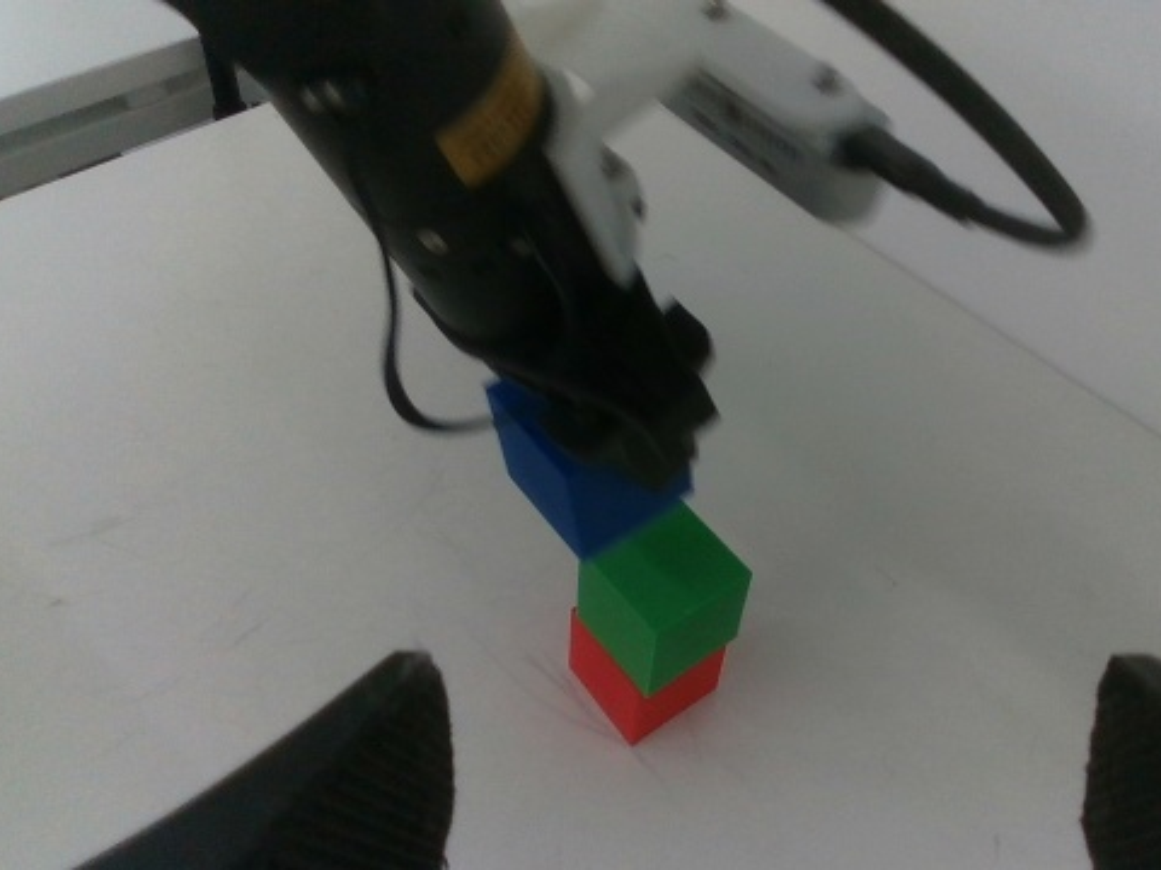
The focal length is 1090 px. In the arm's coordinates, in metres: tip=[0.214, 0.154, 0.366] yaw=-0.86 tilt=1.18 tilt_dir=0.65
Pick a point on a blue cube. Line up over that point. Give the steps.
Blue cube: pixel (576, 474)
Going straight down, the gripper lands: below the picture
Gap right in the picture ≈ -0.032 m
Gap up in the picture ≈ 0.174 m
Picture right, in the arm's axes = (cos(yaw), sin(yaw)) = (cos(-0.86), sin(-0.86)) = (0.652, -0.758)
Picture up, in the arm's axes = (-sin(yaw), cos(yaw)) = (0.758, 0.652)
Move = gap right × picture right + gap up × picture up = -0.032 × (0.652, -0.758) + 0.174 × (0.758, 0.652) = (0.111, 0.138) m
Goal = tip + move = (0.214, 0.154) + (0.111, 0.138) = (0.325, 0.292) m
Length of the move = √(0.111² + 0.138²) = 0.177 m
Lined up already (within 0.02 m)? 0.177 ≥ 0.02, so no
